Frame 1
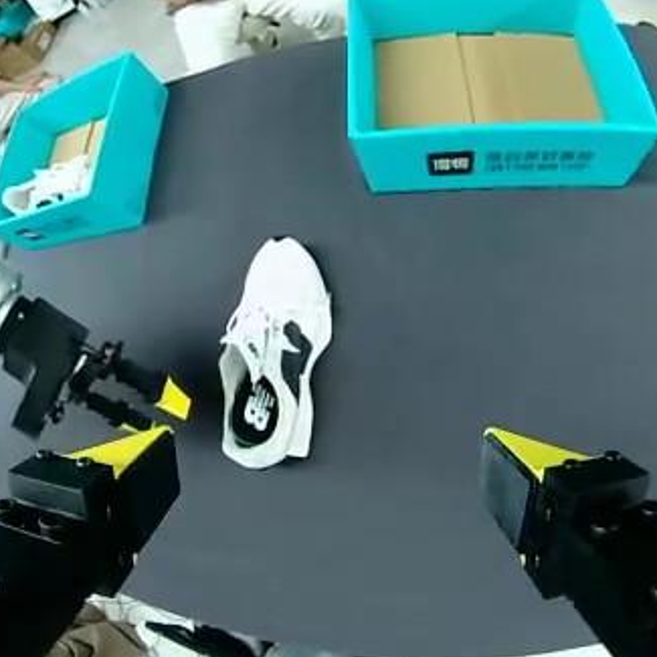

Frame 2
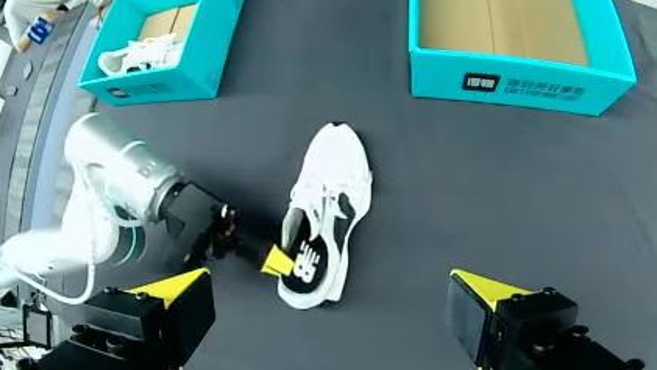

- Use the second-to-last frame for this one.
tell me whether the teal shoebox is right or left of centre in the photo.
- right
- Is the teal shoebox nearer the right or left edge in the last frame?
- right
